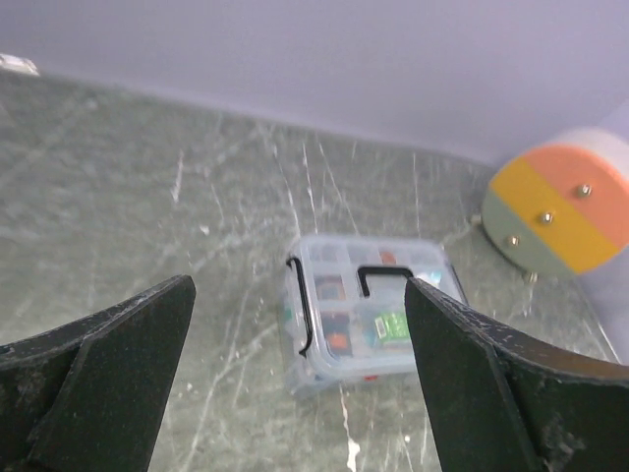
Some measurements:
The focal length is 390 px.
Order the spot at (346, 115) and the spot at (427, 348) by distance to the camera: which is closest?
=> Pretty sure it's the spot at (427, 348).
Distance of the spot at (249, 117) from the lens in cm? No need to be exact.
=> 74 cm from the camera.
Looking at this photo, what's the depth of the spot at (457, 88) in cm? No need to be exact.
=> The depth is 77 cm.
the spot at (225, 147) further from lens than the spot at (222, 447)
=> yes
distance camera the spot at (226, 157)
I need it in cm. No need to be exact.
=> Maybe 66 cm.
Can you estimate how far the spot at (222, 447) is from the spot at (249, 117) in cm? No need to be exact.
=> Around 57 cm.
